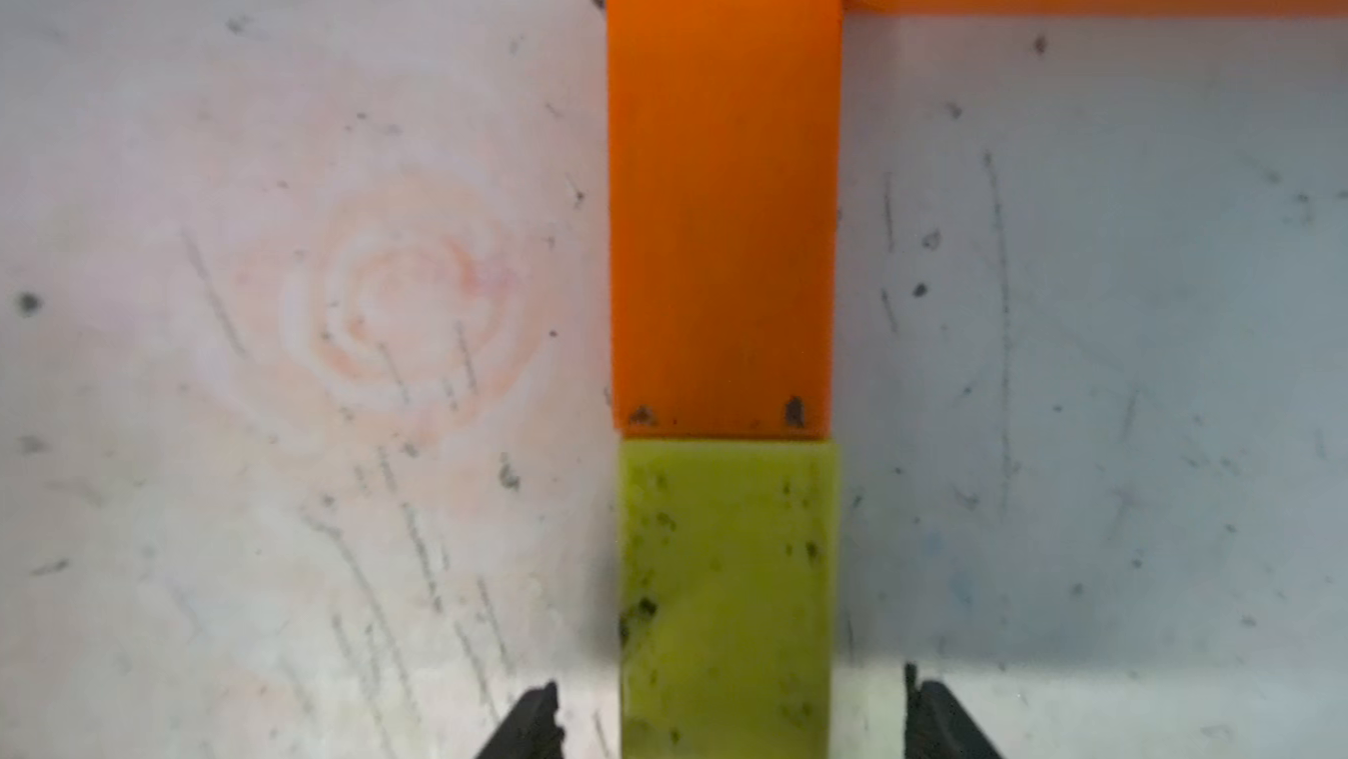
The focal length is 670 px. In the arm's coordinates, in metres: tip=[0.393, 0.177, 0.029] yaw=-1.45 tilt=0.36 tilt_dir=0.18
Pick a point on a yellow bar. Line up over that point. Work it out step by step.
Yellow bar: pixel (725, 590)
Spot straight below the gripper: (721, 715)
Error right in the image ≈ 0.000 m
Error up in the image ≈ 0.018 m
Image right, in the arm's axes = (cos(yaw), sin(yaw)) = (cos(-1.45), sin(-1.45)) = (0.121, -0.993)
Image up, in the arm's axes = (-sin(yaw), cos(yaw)) = (0.993, 0.121)
Move = error right × image right + error up × image up = 0.000 × (0.121, -0.993) + 0.018 × (0.993, 0.121) = (0.018, 0.002) m
Target = tip + move = (0.393, 0.177) + (0.018, 0.002) = (0.411, 0.179) m
Distance to move = √(0.018² + 0.002²) = 0.018 m
Lined up to begin with (within 0.02 m)? 0.018 < 0.02, so yes
